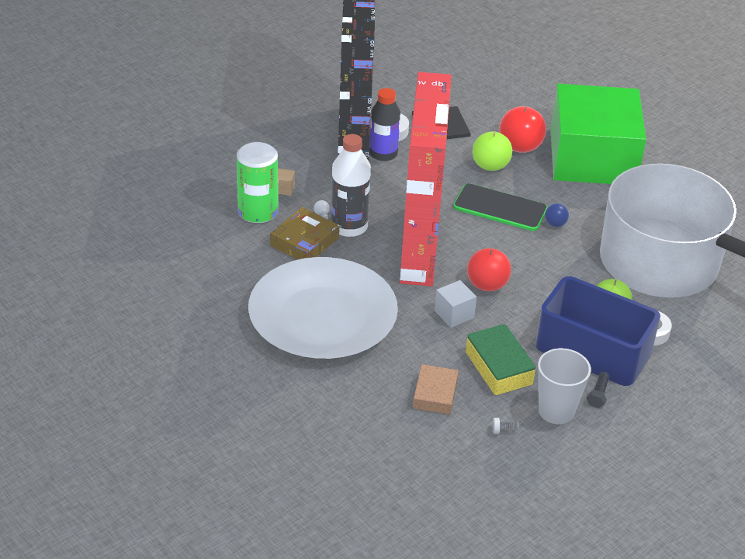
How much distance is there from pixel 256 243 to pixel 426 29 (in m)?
0.722

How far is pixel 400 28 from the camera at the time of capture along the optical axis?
2860 millimetres

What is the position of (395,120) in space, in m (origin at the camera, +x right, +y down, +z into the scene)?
(0.039, -0.270, 2.488)

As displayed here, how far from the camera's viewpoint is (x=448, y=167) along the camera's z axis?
2.531 meters

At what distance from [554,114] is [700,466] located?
2.553 ft

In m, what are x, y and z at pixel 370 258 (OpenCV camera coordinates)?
(-0.003, -0.033, 2.342)

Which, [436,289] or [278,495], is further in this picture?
[436,289]

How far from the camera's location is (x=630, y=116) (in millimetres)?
2495

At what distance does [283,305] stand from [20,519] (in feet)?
1.759

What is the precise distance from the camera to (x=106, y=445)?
6.642 ft

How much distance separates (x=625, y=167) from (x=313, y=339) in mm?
660

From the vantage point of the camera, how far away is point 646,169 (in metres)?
2.372

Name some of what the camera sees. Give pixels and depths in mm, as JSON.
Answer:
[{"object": "box", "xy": [425, 178], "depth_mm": 2157}]

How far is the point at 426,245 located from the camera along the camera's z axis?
2243 millimetres

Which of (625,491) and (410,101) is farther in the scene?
(410,101)

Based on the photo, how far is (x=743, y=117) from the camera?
268.0cm

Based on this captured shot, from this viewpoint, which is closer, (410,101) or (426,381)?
(426,381)

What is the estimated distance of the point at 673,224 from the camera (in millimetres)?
2432
